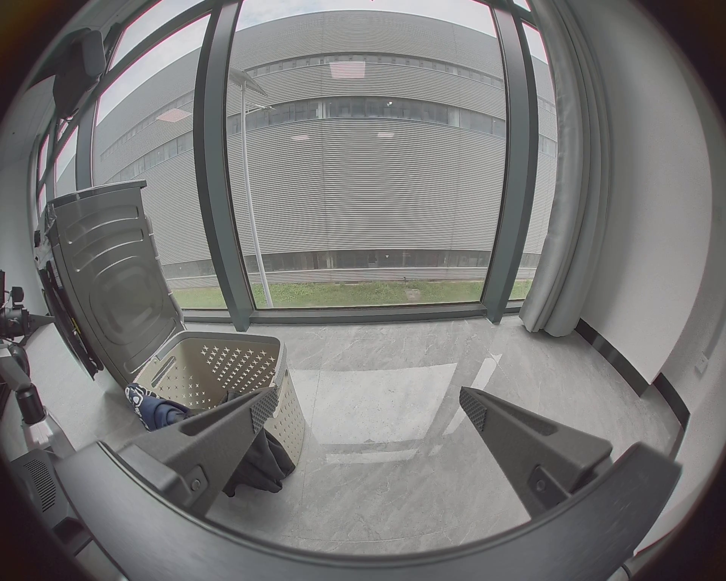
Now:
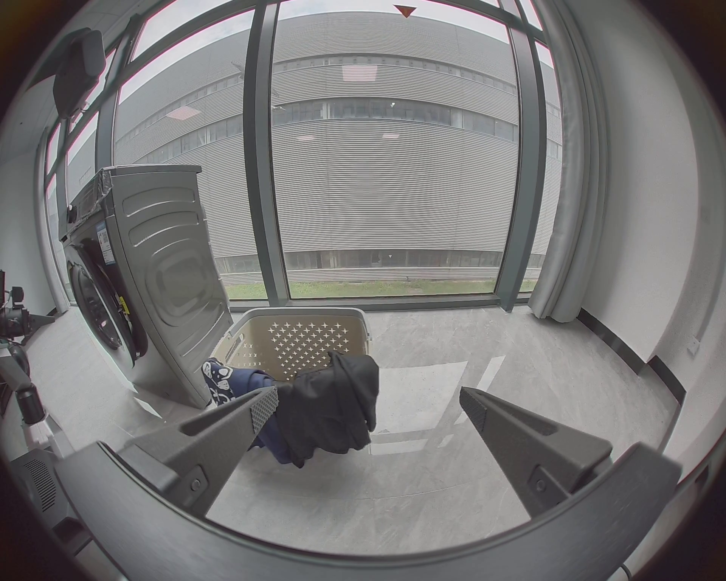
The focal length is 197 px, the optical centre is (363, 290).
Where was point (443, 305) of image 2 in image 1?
[420, 317]
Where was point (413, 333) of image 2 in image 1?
[378, 351]
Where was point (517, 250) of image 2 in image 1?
[506, 254]
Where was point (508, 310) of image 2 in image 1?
[496, 322]
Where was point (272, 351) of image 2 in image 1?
[210, 373]
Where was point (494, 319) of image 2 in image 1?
[478, 333]
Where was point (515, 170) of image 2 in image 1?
[503, 162]
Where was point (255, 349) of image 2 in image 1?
[189, 371]
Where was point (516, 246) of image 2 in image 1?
[505, 249]
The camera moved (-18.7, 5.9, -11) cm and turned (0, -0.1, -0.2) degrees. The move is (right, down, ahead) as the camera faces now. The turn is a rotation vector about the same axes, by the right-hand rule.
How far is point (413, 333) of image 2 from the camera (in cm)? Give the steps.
In image 1: (378, 351)
Lens distortion: small
Without the rotation = (378, 351) rotated by (0, 0.1, 0.2) degrees = (378, 351)
Disparity in x = 378 − 413 = -35 px
Pixels from centre = 378 − 363 = 15 px
Depth = (focal length × move right − pixels from centre × move ahead) / disparity = (197 × (-18.7) − 15 × (-11)) / (-35) = (-3683.9 − (-165)) / (-35) = -3518.9 / (-35) = 100.5 cm
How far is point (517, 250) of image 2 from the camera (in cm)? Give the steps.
In image 1: (506, 254)
Lens distortion: too large to triangulate
Depth ≈ 102.1 cm
